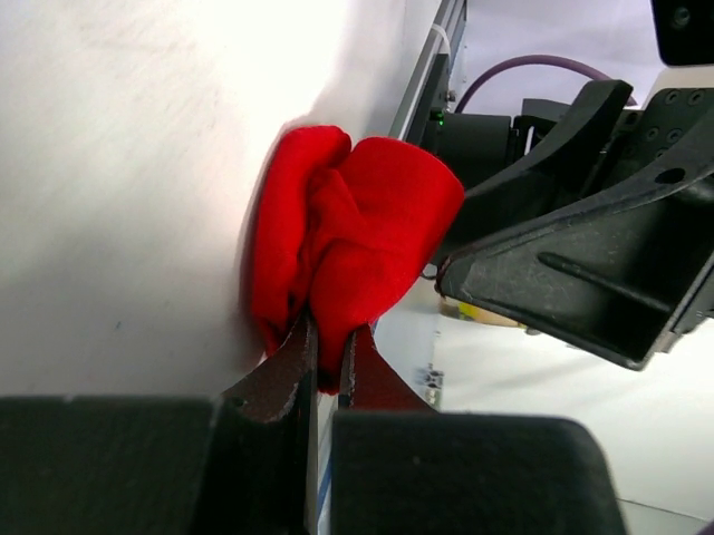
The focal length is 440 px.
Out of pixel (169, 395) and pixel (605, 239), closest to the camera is pixel (169, 395).
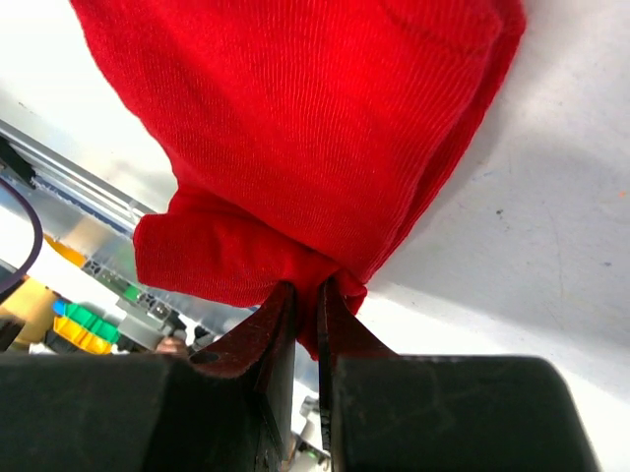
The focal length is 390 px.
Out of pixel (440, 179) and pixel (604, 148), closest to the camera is pixel (604, 148).
